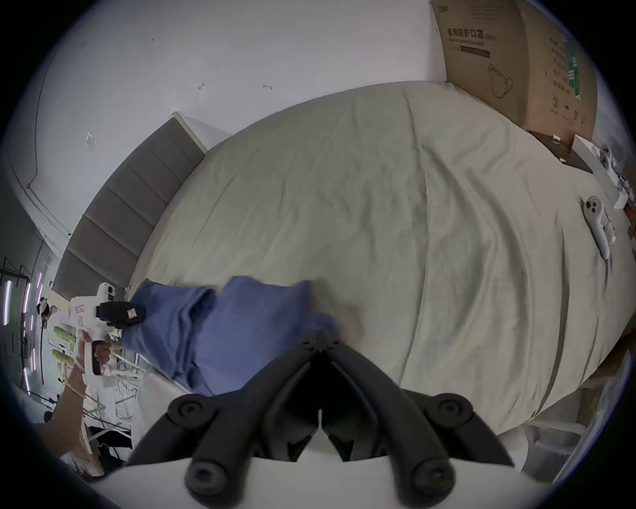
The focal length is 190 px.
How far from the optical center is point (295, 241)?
10.99 inches

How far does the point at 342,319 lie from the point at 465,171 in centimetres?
30.6

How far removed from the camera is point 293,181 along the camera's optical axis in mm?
364

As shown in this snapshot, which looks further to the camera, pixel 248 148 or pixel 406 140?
pixel 248 148

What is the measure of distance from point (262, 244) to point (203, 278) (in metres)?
0.143

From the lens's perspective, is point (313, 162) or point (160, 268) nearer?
point (313, 162)

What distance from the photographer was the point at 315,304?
8.59 inches

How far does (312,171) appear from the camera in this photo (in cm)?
35.8

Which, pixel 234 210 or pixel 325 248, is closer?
pixel 325 248

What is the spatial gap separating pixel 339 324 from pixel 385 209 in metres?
0.167

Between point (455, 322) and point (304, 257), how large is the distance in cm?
20.2

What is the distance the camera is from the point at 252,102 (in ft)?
2.523

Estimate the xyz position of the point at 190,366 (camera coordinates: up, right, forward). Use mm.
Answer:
(-171, -196, 213)

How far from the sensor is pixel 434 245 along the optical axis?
0.200m

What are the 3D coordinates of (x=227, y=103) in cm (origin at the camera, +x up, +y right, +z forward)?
(85.3, -51.3, 75.2)

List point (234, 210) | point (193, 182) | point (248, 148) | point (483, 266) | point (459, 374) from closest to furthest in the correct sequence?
point (459, 374)
point (483, 266)
point (234, 210)
point (248, 148)
point (193, 182)

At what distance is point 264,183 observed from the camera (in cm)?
40.5

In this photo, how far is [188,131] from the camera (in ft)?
2.739

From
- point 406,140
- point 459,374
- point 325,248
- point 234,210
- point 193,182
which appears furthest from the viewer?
point 193,182

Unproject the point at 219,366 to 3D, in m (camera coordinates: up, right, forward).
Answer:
(-0.145, -0.128, 0.195)

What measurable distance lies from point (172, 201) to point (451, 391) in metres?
1.095

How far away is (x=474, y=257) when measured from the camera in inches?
6.75

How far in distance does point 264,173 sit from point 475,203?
45.0 centimetres
